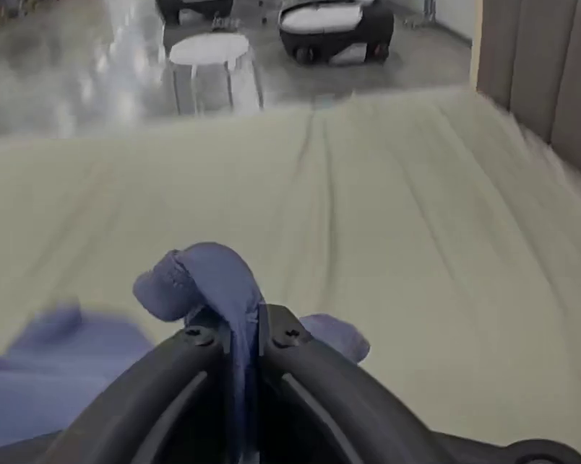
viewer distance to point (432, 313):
0.51 metres
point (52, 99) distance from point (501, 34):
2.65 metres
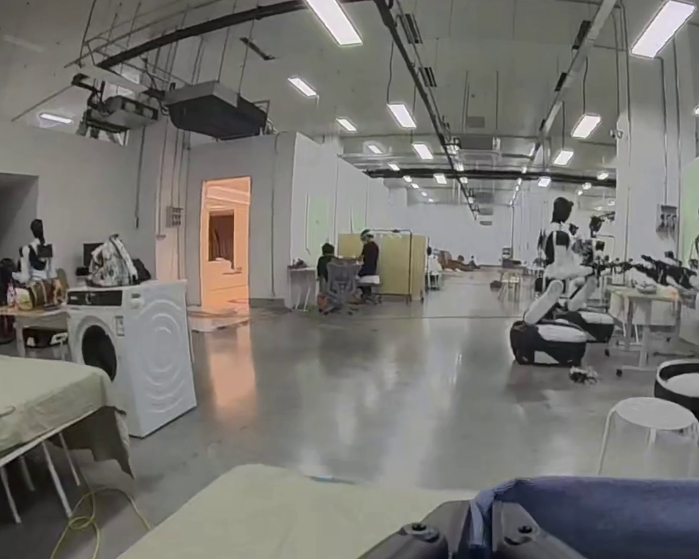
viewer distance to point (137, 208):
7.09 metres
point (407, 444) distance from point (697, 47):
7.74 metres
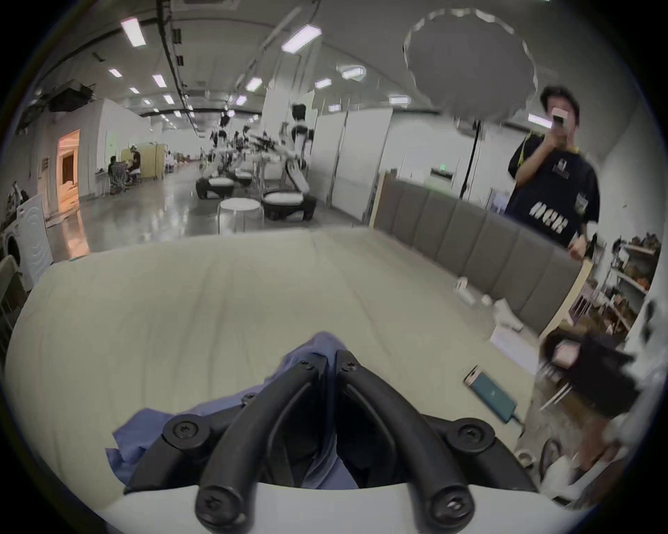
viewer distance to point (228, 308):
0.42 metres
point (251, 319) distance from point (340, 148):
3.38 metres
